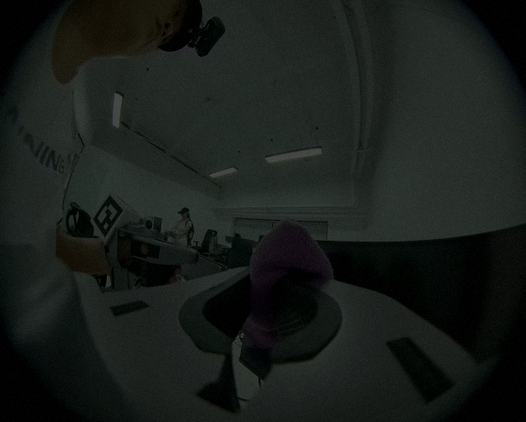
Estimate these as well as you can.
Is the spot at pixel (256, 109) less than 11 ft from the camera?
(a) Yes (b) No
a

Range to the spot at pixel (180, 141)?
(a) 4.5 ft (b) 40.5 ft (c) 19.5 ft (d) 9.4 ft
d

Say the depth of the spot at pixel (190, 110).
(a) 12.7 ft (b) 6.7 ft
b

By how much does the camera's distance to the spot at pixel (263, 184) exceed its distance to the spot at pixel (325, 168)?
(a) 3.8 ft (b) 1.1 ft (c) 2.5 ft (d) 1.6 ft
a

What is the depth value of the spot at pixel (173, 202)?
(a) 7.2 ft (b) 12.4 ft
b

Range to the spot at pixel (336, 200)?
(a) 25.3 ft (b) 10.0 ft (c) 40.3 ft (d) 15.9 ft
b

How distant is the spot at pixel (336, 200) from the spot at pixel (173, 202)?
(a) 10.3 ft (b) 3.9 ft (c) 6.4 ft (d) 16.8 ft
d

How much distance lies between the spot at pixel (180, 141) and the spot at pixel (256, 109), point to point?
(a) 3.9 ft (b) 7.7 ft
b

